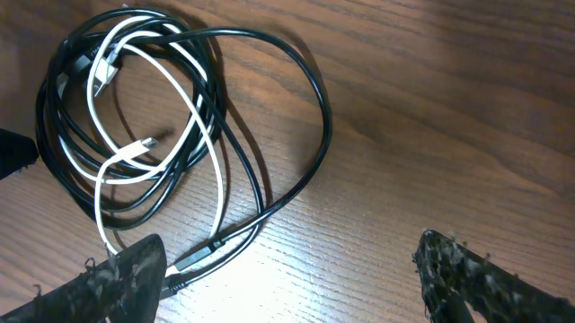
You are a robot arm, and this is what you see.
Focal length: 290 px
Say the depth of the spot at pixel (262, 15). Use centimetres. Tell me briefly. Close to 19.0 cm.
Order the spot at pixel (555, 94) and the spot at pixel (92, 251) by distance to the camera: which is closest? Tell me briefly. The spot at pixel (555, 94) is the nearer one.
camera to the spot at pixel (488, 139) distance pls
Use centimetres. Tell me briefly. Approximately 16.6 cm.
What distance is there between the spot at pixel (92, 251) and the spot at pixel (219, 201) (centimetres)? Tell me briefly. approx 10.4 cm
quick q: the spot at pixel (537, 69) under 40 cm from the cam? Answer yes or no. Yes.
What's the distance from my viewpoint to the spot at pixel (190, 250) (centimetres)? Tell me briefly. Somewhere near 19.4 cm.
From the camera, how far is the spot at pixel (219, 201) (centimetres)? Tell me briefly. Looks like 18.7 cm.
